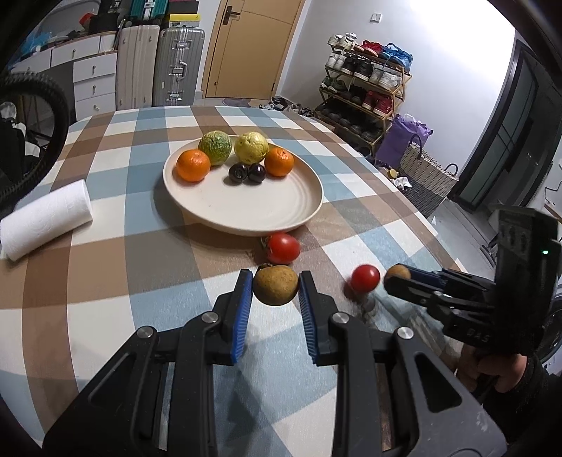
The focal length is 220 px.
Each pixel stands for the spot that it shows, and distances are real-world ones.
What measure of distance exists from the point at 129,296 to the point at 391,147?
152.9 centimetres

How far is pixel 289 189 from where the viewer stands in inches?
11.30

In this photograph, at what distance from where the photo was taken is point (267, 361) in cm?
13.4

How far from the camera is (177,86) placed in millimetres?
1257

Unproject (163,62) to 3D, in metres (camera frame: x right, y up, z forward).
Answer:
(-0.788, 1.109, 1.063)

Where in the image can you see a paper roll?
(46, 218)

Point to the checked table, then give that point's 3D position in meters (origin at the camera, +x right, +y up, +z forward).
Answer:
(105, 246), at (-0.159, -0.025, 0.155)

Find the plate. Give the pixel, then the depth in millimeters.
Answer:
(246, 211), 236 millimeters

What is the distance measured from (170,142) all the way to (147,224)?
0.603 ft

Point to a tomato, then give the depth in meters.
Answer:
[283, 248], 0.186 meters

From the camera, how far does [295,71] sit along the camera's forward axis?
80.10 inches

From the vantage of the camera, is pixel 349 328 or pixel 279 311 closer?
pixel 349 328

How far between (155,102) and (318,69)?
159.6 cm

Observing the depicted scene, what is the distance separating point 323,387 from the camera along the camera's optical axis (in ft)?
0.41

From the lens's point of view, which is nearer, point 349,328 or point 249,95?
point 349,328

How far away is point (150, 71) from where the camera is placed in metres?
1.06

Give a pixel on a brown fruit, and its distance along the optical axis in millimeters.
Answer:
(276, 289), 109 millimeters

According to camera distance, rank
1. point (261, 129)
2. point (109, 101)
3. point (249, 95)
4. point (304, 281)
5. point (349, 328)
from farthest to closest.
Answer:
point (249, 95) → point (109, 101) → point (261, 129) → point (304, 281) → point (349, 328)

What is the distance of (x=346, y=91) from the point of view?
1418 mm

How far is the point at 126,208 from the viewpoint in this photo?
0.632ft

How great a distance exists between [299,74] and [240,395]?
2.59 meters

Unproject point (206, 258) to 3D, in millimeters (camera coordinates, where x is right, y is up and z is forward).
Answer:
(-62, -34, 183)
